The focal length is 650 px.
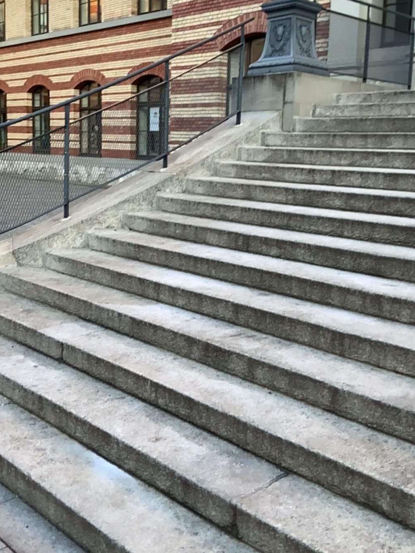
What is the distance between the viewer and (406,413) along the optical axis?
8.93 feet

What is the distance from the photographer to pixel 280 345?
336 cm

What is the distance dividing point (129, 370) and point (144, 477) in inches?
27.6

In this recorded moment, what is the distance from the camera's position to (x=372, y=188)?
4613 millimetres

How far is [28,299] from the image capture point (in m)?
4.65

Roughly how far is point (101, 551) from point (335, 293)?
1836 millimetres

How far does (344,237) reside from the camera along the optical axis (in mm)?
4165

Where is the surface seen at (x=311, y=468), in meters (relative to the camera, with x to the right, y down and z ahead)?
(0.41, 0.75, 2.63)

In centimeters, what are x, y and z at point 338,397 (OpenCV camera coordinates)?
(57, 53, 290)

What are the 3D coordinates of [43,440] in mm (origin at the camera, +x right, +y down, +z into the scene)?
(-793, 791, 3205)

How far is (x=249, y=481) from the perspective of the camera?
262cm

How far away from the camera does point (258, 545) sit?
2424mm

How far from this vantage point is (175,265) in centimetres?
446

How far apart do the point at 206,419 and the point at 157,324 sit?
914 millimetres

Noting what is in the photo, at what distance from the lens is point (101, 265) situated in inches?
190
